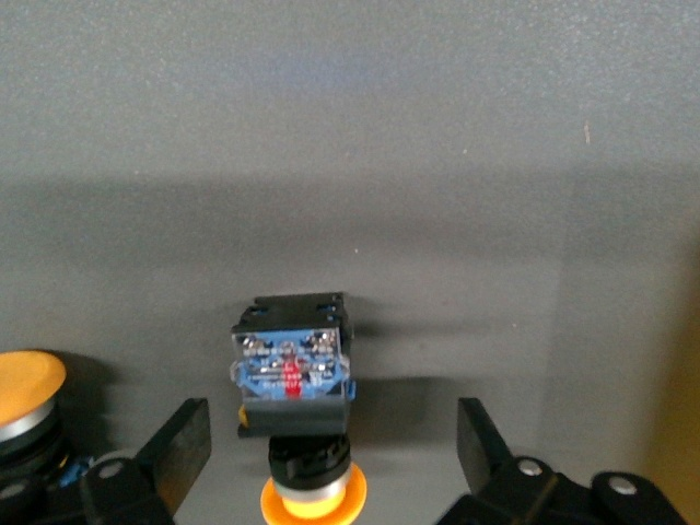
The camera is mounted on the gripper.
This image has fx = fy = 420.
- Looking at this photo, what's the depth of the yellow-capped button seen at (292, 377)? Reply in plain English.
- Roughly 13.3 cm from the viewpoint.
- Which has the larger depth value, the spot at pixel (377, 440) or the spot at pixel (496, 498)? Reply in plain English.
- The spot at pixel (377, 440) is the farther one.
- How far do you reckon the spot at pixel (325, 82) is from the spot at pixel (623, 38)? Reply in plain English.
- Somewhere around 9.1 cm.
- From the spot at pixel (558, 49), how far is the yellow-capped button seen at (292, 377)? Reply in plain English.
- Straight line: 13.0 cm.
